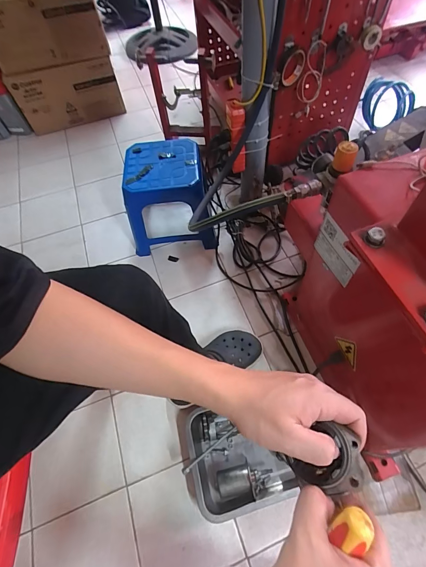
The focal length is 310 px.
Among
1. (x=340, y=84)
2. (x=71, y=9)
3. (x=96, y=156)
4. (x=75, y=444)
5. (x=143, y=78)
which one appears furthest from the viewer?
(x=143, y=78)

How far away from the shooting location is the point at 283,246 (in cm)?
101.0

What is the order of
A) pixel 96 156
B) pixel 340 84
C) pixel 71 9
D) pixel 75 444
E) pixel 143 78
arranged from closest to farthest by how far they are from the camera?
pixel 75 444 < pixel 340 84 < pixel 71 9 < pixel 96 156 < pixel 143 78

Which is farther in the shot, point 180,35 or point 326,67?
point 180,35

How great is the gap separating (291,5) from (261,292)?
2.388 ft

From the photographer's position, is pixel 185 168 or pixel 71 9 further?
pixel 71 9

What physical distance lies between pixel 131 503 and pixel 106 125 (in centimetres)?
141.8

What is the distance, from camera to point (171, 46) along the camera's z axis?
66.85 inches

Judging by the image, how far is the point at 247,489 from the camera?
0.661 m

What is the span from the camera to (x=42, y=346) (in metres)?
0.287

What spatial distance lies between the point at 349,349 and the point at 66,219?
1056 millimetres

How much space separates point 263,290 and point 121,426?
0.510 metres

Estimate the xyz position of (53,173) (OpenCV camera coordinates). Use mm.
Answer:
(-684, -482, 1339)

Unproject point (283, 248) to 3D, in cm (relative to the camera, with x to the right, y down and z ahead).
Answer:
(23.4, -11.8, 99.7)

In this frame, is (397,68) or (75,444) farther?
(397,68)

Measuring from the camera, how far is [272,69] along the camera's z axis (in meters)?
0.656

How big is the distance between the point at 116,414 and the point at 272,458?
15.10 inches

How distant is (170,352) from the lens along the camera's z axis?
0.297 metres

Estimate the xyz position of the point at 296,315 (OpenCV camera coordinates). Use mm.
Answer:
(233, 85, 851)

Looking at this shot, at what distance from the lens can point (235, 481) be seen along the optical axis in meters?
0.673

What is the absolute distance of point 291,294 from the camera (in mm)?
891

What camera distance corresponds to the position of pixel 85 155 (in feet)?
4.587

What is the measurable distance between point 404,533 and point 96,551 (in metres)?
0.630
